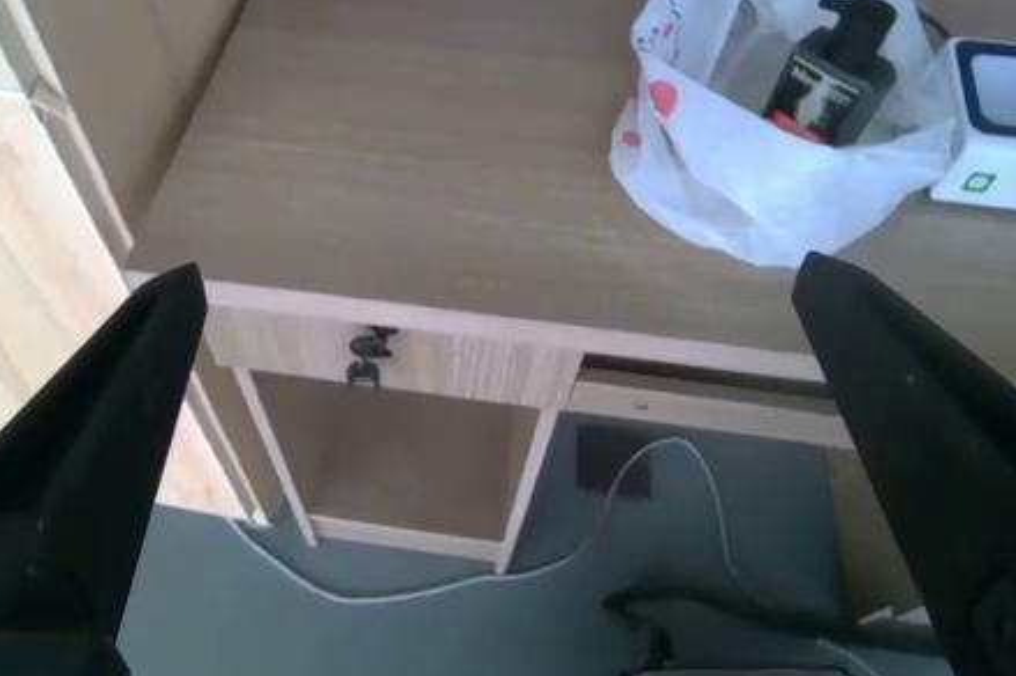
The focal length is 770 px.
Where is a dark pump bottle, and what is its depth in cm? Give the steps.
Pixel: (834, 82)
Edge pixels: (797, 45), (887, 93)
Apparent size = sqrt((887 - 797)^2 + (93 - 45)^2) = 102 px
True size: about 6.4 cm
Depth = focal length * true size / apparent size = 770 * 6.4 / 102 = 48.3 cm
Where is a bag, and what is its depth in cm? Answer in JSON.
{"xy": [762, 195], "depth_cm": 47.6}
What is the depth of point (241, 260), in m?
0.519
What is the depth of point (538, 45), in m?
0.657
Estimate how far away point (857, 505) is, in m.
1.104
